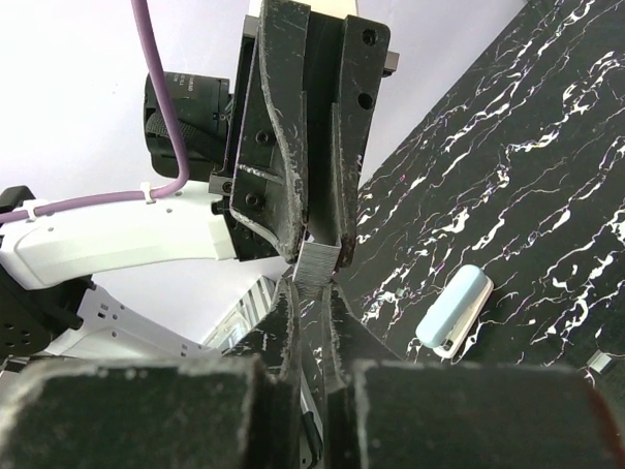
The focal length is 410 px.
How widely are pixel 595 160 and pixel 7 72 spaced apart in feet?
2.523

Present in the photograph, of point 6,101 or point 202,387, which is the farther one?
point 6,101

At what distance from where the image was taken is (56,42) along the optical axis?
56.7 cm

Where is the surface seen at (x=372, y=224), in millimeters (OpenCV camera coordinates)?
(101, -16, 677)

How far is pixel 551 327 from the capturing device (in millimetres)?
394

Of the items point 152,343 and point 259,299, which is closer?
point 152,343

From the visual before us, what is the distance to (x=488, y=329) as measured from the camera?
1.446 feet

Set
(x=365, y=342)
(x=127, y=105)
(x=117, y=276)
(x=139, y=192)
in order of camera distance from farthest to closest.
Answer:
(x=117, y=276) → (x=127, y=105) → (x=139, y=192) → (x=365, y=342)

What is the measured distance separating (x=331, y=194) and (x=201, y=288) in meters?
0.734

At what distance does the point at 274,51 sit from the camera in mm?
174

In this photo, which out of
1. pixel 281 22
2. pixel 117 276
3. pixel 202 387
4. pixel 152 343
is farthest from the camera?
pixel 117 276

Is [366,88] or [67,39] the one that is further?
[67,39]

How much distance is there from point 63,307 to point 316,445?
350 millimetres

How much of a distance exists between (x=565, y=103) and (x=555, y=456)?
60.4 cm

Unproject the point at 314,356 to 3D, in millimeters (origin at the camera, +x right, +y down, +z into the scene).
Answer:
(3, 188, 620)

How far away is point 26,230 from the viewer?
313 mm

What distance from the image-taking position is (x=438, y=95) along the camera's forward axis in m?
0.747

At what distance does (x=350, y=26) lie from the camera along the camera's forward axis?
18.6 centimetres

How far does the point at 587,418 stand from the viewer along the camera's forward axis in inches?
1.22

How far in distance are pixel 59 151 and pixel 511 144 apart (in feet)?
2.211

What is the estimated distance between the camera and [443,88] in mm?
742

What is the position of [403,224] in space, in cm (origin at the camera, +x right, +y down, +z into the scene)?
(14.0, -1.5, 62.2)

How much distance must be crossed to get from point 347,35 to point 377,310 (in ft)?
1.448
